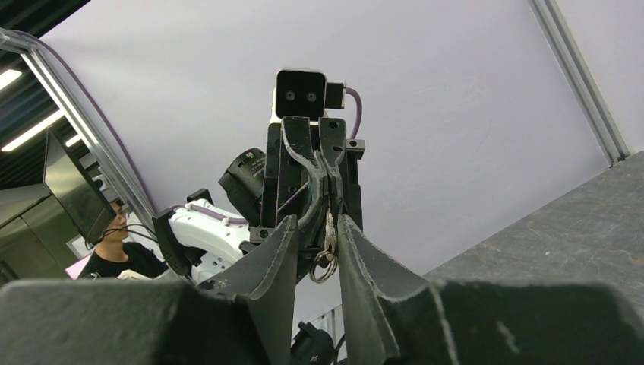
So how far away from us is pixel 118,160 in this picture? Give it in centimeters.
Estimated at 77.7 cm.

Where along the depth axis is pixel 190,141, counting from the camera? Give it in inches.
It's about 30.6 in away.

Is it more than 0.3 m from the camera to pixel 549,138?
yes

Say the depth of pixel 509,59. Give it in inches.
Its depth is about 29.0 in.

